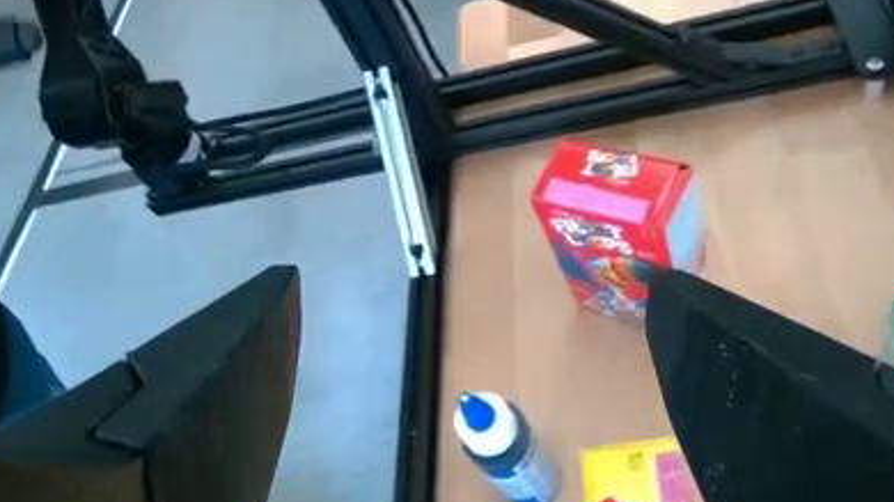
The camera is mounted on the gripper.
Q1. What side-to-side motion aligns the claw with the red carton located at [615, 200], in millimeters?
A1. Should be 91 mm to the right.

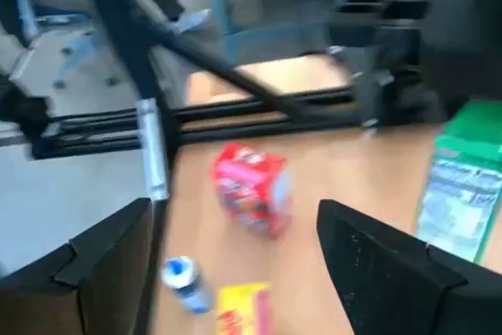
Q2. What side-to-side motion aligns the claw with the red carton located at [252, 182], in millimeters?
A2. Should be 39 mm to the right.

